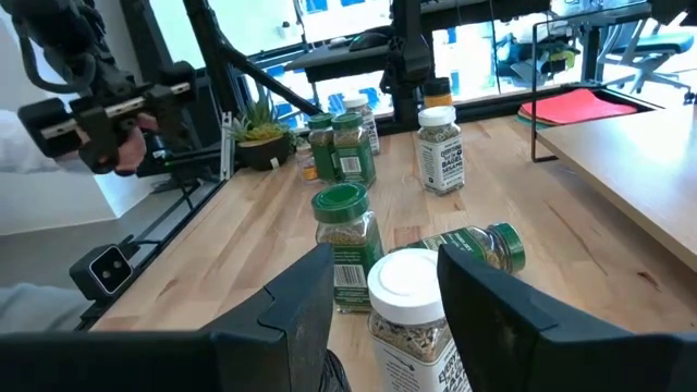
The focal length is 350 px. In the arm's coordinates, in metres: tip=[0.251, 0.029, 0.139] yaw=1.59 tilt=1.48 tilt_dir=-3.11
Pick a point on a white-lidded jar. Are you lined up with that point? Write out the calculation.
White-lidded jar: at (408, 299)
Spot straight below the gripper: below the picture
Gap right in the picture ≈ 0.006 m
Gap up in the picture ≈ 0.037 m
Picture right, in the arm's axes = (cos(yaw), sin(yaw)) = (cos(1.59), sin(1.59)) = (-0.019, 1.000)
Picture up, in the arm's axes = (-sin(yaw), cos(yaw)) = (-1.000, -0.019)
Move = gap right · picture right + gap up · picture up = 0.006 · (-0.019, 1.000) + 0.037 · (-1.000, -0.019) = (-0.037, 0.005) m
Goal = tip + move = (0.251, 0.029) + (-0.037, 0.005) = (0.214, 0.034) m
Length of the move = √((-0.037)² + 0.005²) = 0.037 m
Lined up (within 0.02 m)? 0.037 ≥ 0.02, so no
